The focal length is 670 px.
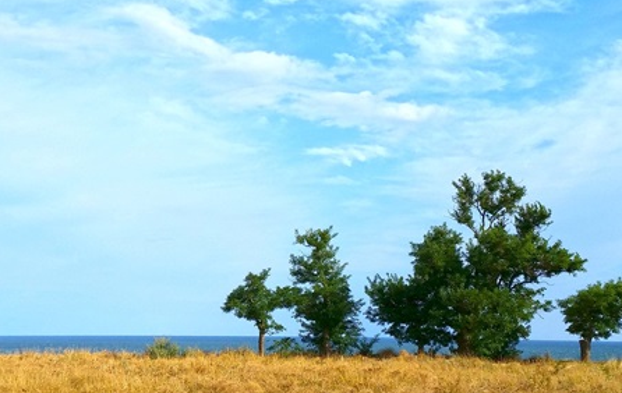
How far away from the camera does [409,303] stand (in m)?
36.7

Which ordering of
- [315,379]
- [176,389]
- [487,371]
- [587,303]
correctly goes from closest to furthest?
[176,389]
[315,379]
[487,371]
[587,303]

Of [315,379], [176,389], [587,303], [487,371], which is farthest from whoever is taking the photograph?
[587,303]

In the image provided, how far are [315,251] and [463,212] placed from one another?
9.04 meters

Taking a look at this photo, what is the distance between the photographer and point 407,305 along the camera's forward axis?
3627 centimetres

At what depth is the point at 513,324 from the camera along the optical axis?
1343 inches

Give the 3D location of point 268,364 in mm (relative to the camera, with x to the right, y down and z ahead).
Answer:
(-1691, 6683, 26258)

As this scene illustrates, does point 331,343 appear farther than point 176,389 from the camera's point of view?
Yes

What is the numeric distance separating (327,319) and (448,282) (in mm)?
6743

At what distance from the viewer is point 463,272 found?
1418 inches

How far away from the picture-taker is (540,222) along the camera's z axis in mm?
38119

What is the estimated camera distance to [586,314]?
36016mm

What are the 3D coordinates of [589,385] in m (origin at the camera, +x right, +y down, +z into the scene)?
(8.32, 5.67, 20.10)

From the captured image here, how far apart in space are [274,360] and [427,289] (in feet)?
36.0

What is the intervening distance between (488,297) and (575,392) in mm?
15843

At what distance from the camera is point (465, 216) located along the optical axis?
3858 cm

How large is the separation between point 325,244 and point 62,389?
2221cm

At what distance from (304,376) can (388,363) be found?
726cm

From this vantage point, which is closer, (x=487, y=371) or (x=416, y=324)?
(x=487, y=371)

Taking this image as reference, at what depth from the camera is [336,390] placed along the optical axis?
60.2ft

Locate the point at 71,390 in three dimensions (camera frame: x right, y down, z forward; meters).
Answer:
(-5.70, 4.64, 15.58)

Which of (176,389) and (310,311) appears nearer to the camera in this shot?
(176,389)

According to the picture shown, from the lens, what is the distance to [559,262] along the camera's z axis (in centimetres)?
3547
